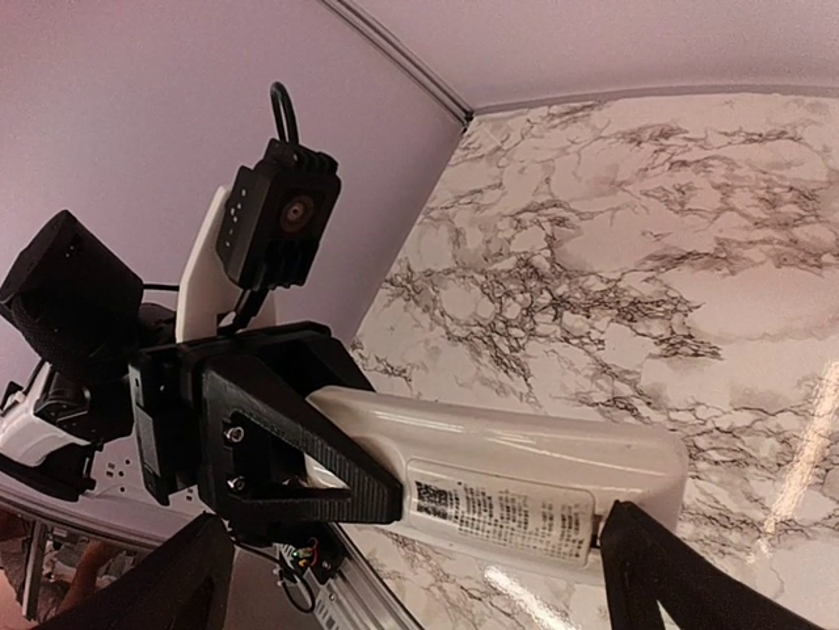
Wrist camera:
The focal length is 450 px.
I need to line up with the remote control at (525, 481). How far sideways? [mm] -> Best guess: 28 mm right.
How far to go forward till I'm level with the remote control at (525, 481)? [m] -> 0.017 m.
